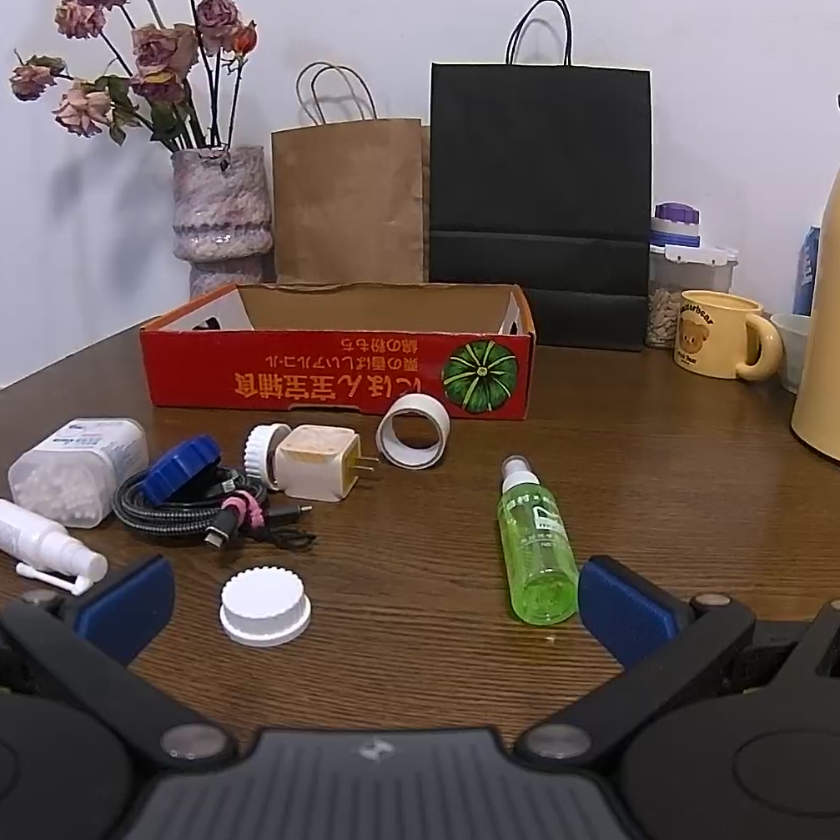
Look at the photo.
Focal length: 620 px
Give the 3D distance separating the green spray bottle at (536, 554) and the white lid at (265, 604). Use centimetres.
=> 12.2 cm or so.
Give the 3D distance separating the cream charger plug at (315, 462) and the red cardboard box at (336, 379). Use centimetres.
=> 14.0 cm or so.
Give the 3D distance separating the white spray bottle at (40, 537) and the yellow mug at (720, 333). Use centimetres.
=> 61.8 cm or so.
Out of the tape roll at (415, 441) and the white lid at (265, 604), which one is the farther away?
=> The tape roll, it's more distant.
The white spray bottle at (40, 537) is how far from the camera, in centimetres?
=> Somewhere near 28.6 cm.
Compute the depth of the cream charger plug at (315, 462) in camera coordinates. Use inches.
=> The depth is 14.4 in.
